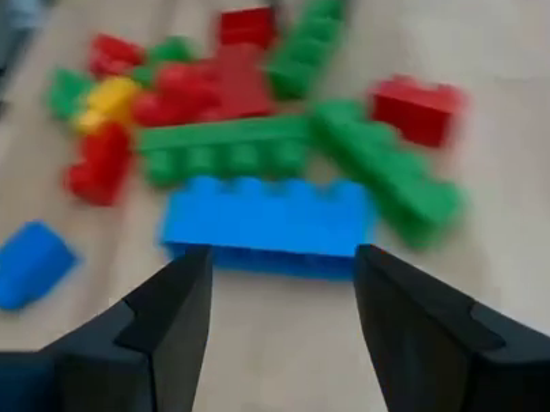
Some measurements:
Question: Let's figure out how wide the short red block at (95,176) is.
Answer: Approximately 3.8 cm.

Question: How long is the short red block at (95,176) in reality?
Answer: Approximately 6.4 cm.

Question: distance from camera to the short red block at (95,176)?
Answer: Approximately 32.5 cm.

